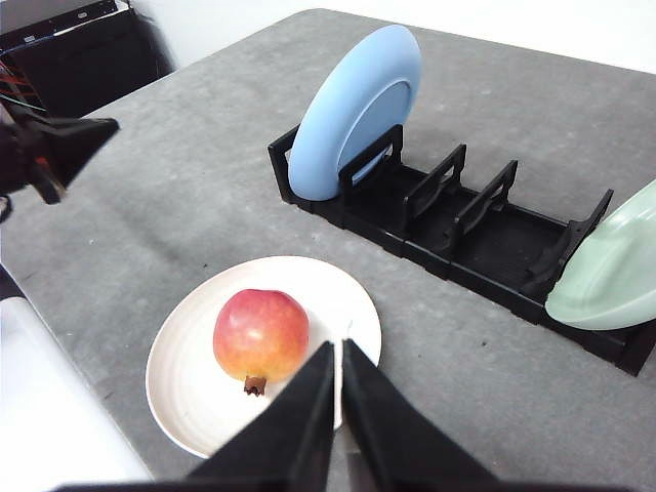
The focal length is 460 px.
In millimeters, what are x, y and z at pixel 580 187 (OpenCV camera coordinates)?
(270, -64, 516)

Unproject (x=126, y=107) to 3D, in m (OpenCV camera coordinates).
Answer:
(-0.366, -0.240, 0.811)

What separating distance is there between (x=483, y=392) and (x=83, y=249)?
470mm

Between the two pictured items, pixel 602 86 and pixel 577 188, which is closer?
pixel 577 188

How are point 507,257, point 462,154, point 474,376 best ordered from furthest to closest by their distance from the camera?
point 462,154 → point 507,257 → point 474,376

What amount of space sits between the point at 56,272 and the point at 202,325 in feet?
0.734

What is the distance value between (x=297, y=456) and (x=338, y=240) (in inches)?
17.31

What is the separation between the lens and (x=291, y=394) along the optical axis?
9.3cm

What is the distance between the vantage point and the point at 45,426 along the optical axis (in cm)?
39.7

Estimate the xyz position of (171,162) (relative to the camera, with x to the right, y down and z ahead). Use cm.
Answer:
(-23.6, -11.8, 66.6)

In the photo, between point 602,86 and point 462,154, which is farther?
point 602,86

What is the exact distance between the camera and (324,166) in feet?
1.463

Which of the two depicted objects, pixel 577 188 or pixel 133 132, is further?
pixel 133 132

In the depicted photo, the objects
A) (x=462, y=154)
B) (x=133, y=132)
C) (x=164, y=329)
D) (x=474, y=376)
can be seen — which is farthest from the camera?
(x=133, y=132)

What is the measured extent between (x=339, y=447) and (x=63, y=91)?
159.2 centimetres

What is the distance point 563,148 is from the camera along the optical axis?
56.9 cm

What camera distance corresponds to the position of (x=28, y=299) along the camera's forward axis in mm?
510

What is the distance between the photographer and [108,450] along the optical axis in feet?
1.231

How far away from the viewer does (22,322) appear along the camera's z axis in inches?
19.16

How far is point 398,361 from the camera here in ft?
1.300

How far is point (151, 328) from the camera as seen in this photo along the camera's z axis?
0.457m

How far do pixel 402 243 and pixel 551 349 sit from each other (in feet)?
0.537

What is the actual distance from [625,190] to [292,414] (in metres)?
0.536
